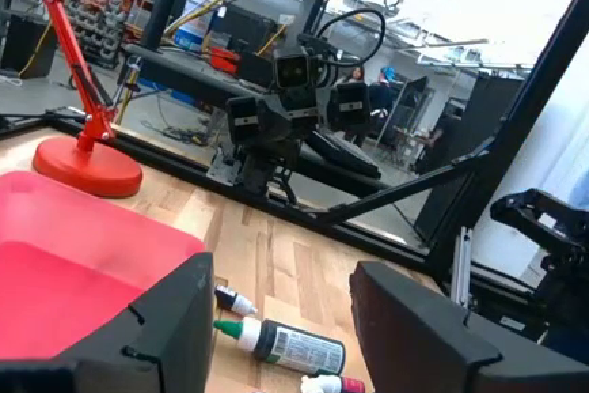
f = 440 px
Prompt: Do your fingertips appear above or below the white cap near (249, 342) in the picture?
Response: In the picture, the fingertips are above the white cap near (249, 342).

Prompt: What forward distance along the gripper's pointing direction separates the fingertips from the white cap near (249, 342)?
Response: Roughly 0.164 m ahead of the tips.

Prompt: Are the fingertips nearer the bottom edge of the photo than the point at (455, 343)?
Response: No.

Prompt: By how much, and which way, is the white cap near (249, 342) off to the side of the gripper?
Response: Roughly 0.010 m left for the white cap near (249, 342).

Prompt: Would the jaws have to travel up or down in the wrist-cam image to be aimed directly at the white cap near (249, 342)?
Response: It's down.

